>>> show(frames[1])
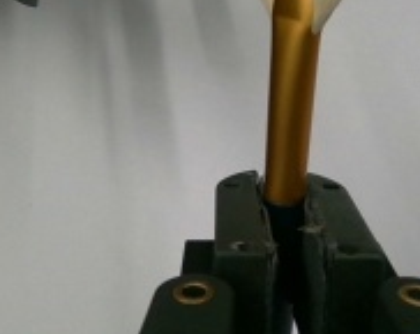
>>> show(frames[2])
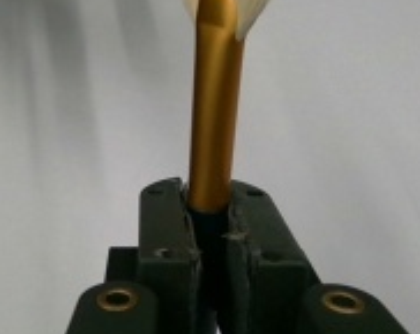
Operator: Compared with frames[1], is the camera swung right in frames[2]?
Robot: Yes.
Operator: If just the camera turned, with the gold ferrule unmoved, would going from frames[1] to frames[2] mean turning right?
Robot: Yes.
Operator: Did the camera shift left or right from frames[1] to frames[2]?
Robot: Right.
